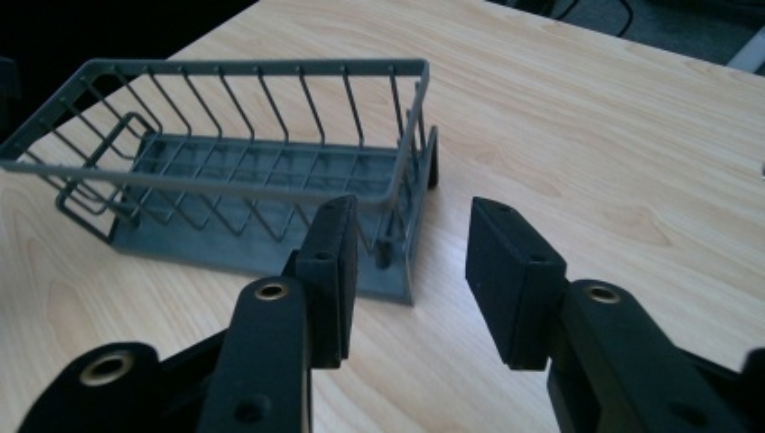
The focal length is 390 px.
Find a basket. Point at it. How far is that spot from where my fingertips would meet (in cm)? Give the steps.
Where the fingertips would meet: pixel (412, 239), depth ≈ 11.2 cm
Basket: pixel (192, 154), depth ≈ 28.8 cm
Ahead = object depth − fingertip depth = 28.8 − 11.2 = 17.6 cm
Right of the fingertips ≈ -14.9 cm
Down from the fingertips ≈ -5.2 cm
Straight-line distance = √(ahead² + right² + down²) = √(17.6² + (-14.9)² + (-5.2)²) = 23.6 cm
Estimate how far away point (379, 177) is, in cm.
25.1
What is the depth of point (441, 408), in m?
0.200
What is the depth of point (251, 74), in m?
0.228
